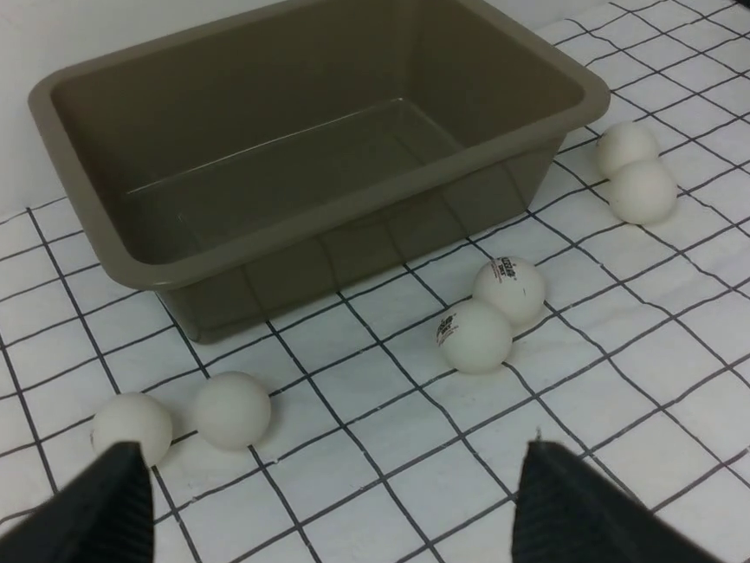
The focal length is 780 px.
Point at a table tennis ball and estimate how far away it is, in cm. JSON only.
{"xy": [473, 331], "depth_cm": 40.6}
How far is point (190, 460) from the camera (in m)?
0.401
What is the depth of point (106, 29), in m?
0.501
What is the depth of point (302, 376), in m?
0.433
